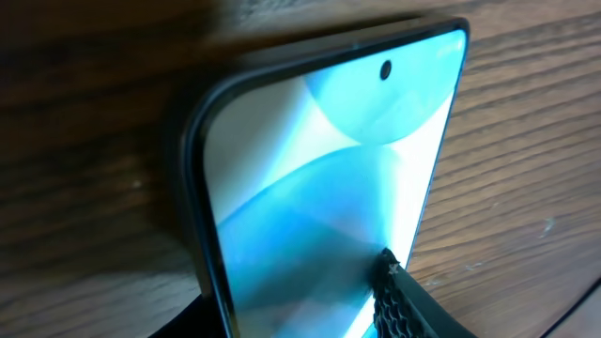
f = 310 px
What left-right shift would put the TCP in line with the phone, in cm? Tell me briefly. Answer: Looks like 0.3 centimetres right.
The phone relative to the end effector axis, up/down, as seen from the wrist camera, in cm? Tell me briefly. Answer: Move 5.2 centimetres up.
